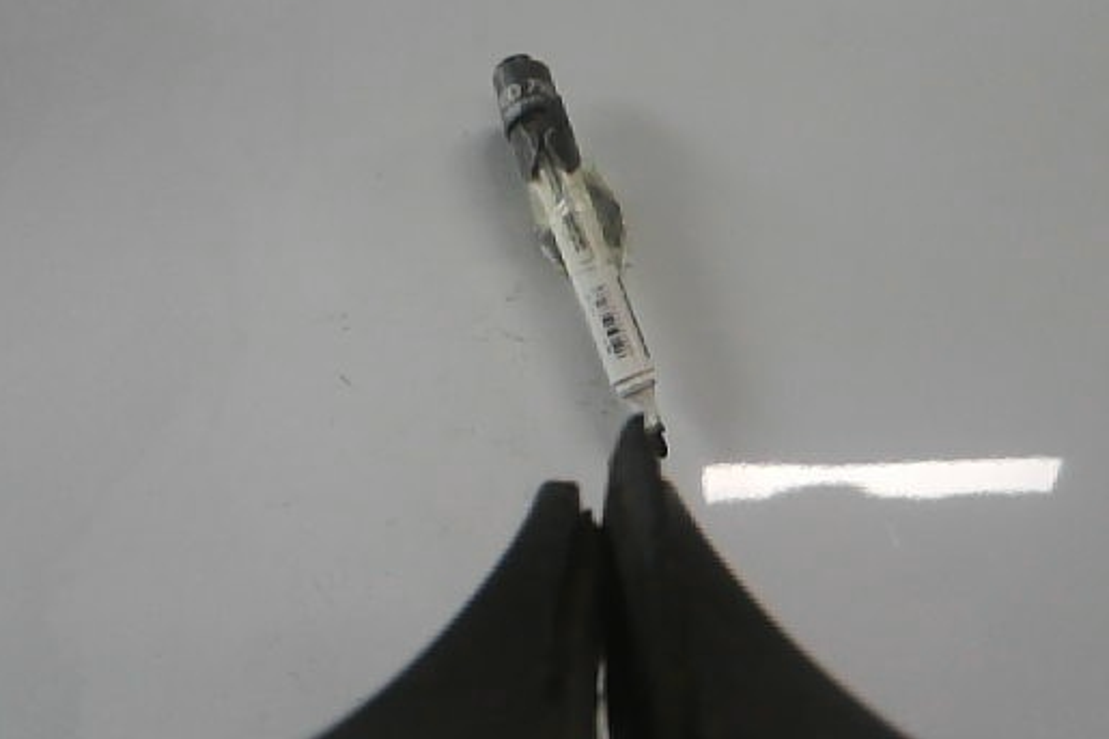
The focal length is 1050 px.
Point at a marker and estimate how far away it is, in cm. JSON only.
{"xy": [573, 205], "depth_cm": 28.9}
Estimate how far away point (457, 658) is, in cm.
8.1
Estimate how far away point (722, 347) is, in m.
0.350
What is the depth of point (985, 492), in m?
0.339
